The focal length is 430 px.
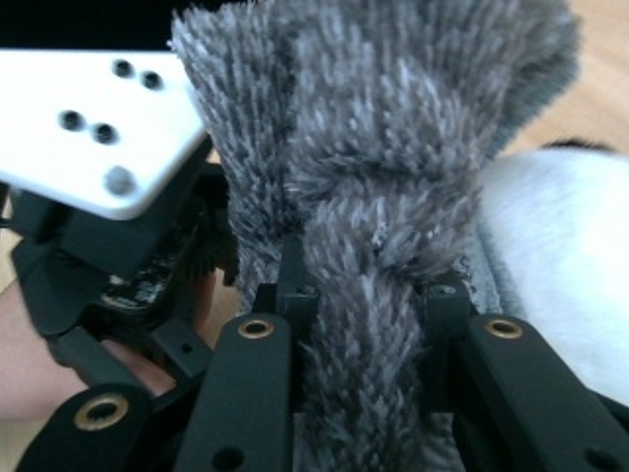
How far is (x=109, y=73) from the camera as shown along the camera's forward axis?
100 mm

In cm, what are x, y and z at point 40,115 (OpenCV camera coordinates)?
(-5.7, -2.5, 8.8)

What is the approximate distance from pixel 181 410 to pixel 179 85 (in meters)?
0.07

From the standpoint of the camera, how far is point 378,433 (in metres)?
0.07

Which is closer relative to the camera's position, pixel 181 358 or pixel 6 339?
pixel 181 358

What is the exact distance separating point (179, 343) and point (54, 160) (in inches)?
2.64

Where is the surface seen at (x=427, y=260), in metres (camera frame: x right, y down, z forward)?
(0.020, 0.004, 0.076)

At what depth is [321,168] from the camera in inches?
3.10

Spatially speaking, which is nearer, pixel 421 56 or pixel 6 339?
pixel 421 56

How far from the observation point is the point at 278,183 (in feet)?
0.29

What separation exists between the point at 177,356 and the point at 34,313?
4.4cm

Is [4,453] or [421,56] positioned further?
[4,453]

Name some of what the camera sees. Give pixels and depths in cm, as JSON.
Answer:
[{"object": "bunched grey fuzzy cloth", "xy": [366, 244], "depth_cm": 7.5}]

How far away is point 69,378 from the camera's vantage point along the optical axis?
0.501 feet

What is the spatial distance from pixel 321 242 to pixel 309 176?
1.3 cm

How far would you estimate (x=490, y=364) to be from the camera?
2.50 inches

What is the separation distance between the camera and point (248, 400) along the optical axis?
0.185ft

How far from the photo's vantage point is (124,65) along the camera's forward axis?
0.10 meters
